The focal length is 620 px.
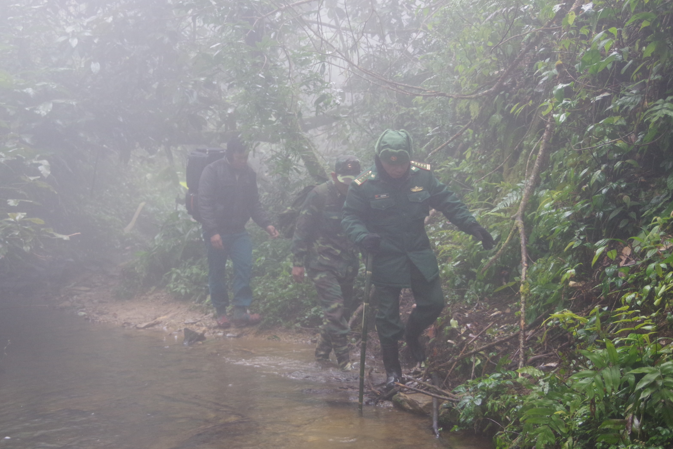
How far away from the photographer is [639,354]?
11.2 feet

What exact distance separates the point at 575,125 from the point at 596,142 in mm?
763

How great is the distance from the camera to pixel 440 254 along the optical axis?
7575 millimetres

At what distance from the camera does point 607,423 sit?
3.19 meters

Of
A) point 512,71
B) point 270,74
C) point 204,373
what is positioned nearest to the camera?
point 204,373

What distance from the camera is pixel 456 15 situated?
29.9 feet

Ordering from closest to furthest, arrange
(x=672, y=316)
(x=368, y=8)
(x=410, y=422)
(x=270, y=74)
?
(x=672, y=316)
(x=410, y=422)
(x=270, y=74)
(x=368, y=8)

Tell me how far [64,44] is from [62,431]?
37.8 ft

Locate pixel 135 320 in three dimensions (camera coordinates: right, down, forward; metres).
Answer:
(-3.26, 1.56, 9.79)

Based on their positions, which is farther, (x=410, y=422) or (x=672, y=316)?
(x=410, y=422)

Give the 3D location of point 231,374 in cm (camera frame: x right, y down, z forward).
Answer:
(-110, 157, 636)

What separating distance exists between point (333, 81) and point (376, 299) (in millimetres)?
14894

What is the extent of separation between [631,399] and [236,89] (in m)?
11.0

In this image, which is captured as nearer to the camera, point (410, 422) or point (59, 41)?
point (410, 422)

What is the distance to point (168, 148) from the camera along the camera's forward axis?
14.4m

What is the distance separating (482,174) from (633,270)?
3.96 meters

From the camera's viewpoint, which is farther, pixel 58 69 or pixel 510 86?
pixel 58 69

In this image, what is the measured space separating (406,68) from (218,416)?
331 inches

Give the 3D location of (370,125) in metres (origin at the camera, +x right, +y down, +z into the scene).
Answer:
(0.59, -1.80, 11.62)

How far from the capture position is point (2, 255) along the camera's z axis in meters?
8.33

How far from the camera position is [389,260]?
5449 millimetres

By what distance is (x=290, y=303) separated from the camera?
29.0 feet

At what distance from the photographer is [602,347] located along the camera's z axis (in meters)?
4.03
